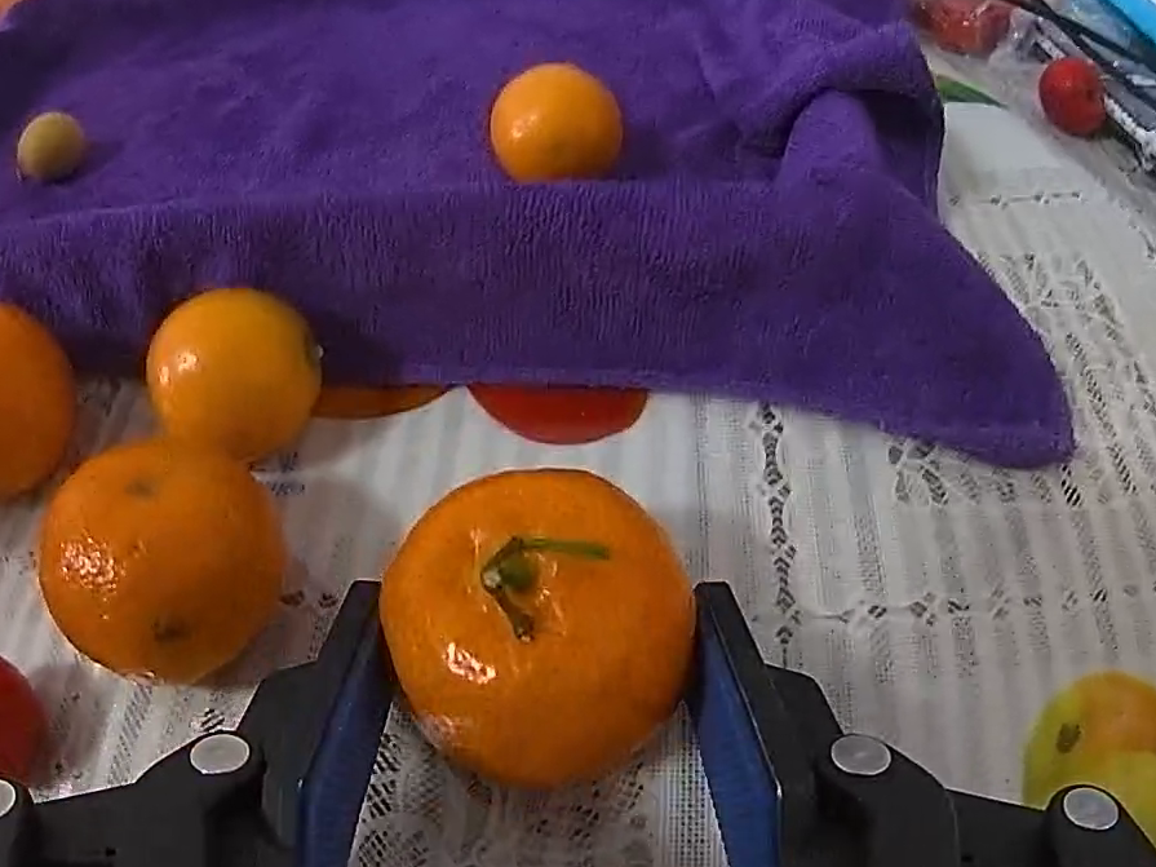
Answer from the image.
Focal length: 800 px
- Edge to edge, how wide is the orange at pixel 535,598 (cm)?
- roughly 4.0cm
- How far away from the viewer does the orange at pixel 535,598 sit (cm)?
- roughly 9.4cm
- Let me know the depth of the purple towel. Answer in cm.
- roughly 24.0cm
